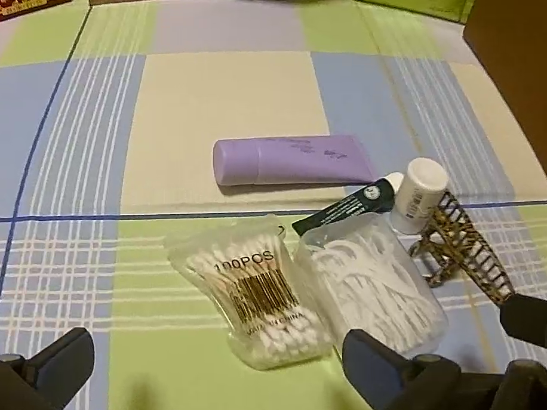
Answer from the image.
Quick check: the purple tube wider than 6.3 cm? Answer in JSON.
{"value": false}
Is the small white bottle @ 424,184 nearer to the camera than the purple tube, or the other way round? Answer in JSON.
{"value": "small white bottle"}
